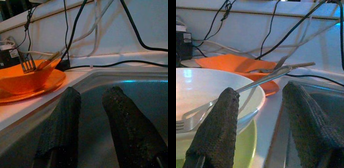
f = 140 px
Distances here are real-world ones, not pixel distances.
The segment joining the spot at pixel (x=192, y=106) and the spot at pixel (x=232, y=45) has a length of 39.5 cm.
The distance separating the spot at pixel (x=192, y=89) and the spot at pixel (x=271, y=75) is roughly 11.5 cm.
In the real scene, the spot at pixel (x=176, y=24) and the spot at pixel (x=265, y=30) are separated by 37.7 cm, point to point.
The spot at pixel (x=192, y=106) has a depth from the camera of 18.9 cm.
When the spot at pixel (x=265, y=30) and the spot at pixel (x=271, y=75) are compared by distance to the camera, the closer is the spot at pixel (x=271, y=75).
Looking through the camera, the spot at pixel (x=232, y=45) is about 53.9 cm away.
